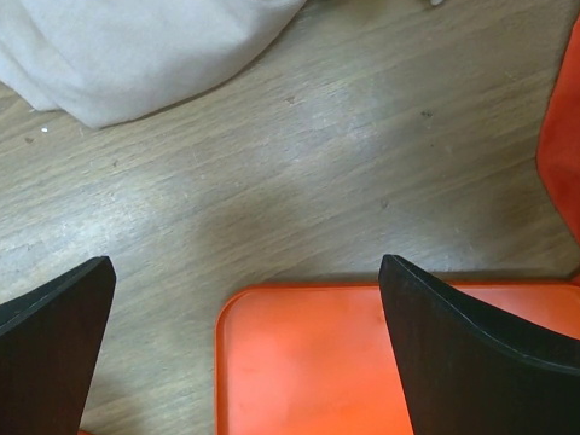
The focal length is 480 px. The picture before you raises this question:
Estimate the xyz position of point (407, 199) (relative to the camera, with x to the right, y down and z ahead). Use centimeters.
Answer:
(5.7, -0.9, 23.5)

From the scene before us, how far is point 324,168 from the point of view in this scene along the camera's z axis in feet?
0.76

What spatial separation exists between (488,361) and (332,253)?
0.507ft

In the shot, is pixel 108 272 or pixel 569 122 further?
pixel 569 122

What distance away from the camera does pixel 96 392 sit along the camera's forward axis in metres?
0.23

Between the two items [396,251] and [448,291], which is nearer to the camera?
[448,291]

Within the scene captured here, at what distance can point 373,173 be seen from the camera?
0.23 metres

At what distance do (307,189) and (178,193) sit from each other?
63 mm

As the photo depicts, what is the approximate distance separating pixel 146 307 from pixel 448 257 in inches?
5.94

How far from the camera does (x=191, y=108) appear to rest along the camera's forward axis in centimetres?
22.6

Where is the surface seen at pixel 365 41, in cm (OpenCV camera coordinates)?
(3.6, -8.5, 22.9)

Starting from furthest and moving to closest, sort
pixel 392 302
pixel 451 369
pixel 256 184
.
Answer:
pixel 256 184 → pixel 392 302 → pixel 451 369

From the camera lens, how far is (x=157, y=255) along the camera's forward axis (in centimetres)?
23.0

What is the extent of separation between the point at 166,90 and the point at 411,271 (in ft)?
0.45

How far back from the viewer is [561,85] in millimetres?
232

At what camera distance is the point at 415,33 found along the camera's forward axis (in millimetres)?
230

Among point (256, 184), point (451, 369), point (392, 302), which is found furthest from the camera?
point (256, 184)

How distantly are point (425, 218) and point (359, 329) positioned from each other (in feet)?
0.21

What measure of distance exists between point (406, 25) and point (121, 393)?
22.9 cm

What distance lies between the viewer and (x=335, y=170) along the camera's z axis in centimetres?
23.2

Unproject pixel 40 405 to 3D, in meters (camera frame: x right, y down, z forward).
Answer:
(-0.053, 0.040, 0.099)

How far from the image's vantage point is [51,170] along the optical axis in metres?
0.22

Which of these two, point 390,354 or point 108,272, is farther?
point 390,354
